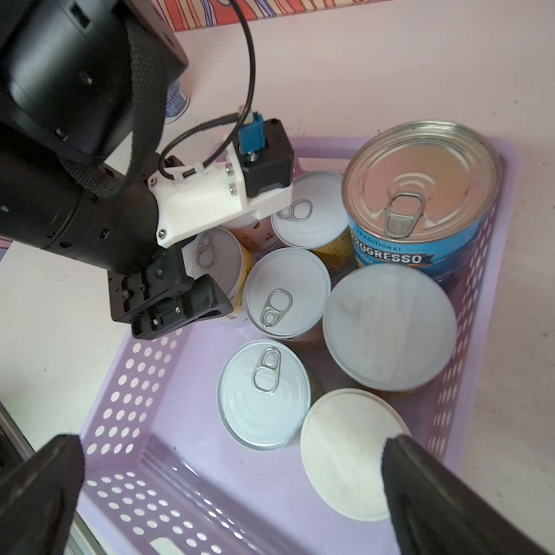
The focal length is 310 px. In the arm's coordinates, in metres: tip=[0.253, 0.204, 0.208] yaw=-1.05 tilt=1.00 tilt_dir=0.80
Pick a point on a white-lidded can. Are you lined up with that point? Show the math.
White-lidded can: pixel (352, 452)
Going straight down, the gripper lands at: (316, 453)
Offset right in the picture: about 0.022 m
Offset up in the picture: about 0.001 m
Picture right, in the arm's axes = (cos(yaw), sin(yaw)) = (cos(-1.05), sin(-1.05)) = (0.498, -0.867)
Picture up, in the arm's axes = (-sin(yaw), cos(yaw)) = (0.867, 0.498)
Move = offset right * picture right + offset up * picture up = 0.022 * (0.498, -0.867) + 0.001 * (0.867, 0.498) = (0.012, -0.019) m
New position = tip + move = (0.253, 0.204) + (0.012, -0.019) = (0.265, 0.185) m
Length of the move = sqrt(0.012^2 + (-0.019)^2) = 0.022 m
Lined up (within 0.02 m)? 0.022 >= 0.02, so no
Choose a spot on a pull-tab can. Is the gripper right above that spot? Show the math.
Pull-tab can: pixel (262, 393)
Going straight down, the gripper lands at: (316, 453)
Offset right in the picture: about -0.040 m
Offset up in the picture: about 0.038 m
Picture right, in the arm's axes = (cos(yaw), sin(yaw)) = (cos(-1.05), sin(-1.05)) = (0.498, -0.867)
Picture up, in the arm's axes = (-sin(yaw), cos(yaw)) = (0.867, 0.498)
Move = offset right * picture right + offset up * picture up = -0.040 * (0.498, -0.867) + 0.038 * (0.867, 0.498) = (0.013, 0.054) m
New position = tip + move = (0.253, 0.204) + (0.013, 0.054) = (0.266, 0.258) m
Length of the move = sqrt(0.013^2 + 0.054^2) = 0.056 m
Lined up (within 0.02 m)? 0.056 >= 0.02, so no
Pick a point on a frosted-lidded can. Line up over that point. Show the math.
Frosted-lidded can: pixel (390, 326)
Going straight down, the gripper lands at: (316, 453)
Offset right in the picture: about 0.057 m
Offset up in the picture: about 0.067 m
Picture right, in the arm's axes = (cos(yaw), sin(yaw)) = (cos(-1.05), sin(-1.05)) = (0.498, -0.867)
Picture up, in the arm's axes = (-sin(yaw), cos(yaw)) = (0.867, 0.498)
Move = offset right * picture right + offset up * picture up = 0.057 * (0.498, -0.867) + 0.067 * (0.867, 0.498) = (0.086, -0.016) m
New position = tip + move = (0.253, 0.204) + (0.086, -0.016) = (0.339, 0.188) m
Length of the move = sqrt(0.086^2 + (-0.016)^2) = 0.087 m
Lined up to begin with (within 0.02 m)? 0.087 >= 0.02, so no
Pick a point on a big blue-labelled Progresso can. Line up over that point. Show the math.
Big blue-labelled Progresso can: pixel (419, 192)
Going straight down, the gripper lands at: (316, 453)
Offset right in the picture: about 0.087 m
Offset up in the picture: about 0.138 m
Picture right, in the arm's axes = (cos(yaw), sin(yaw)) = (cos(-1.05), sin(-1.05)) = (0.498, -0.867)
Picture up, in the arm's axes = (-sin(yaw), cos(yaw)) = (0.867, 0.498)
Move = offset right * picture right + offset up * picture up = 0.087 * (0.498, -0.867) + 0.138 * (0.867, 0.498) = (0.163, -0.007) m
New position = tip + move = (0.253, 0.204) + (0.163, -0.007) = (0.416, 0.197) m
Length of the move = sqrt(0.163^2 + (-0.007)^2) = 0.163 m
Lined up to begin with (within 0.02 m)? 0.163 >= 0.02, so no
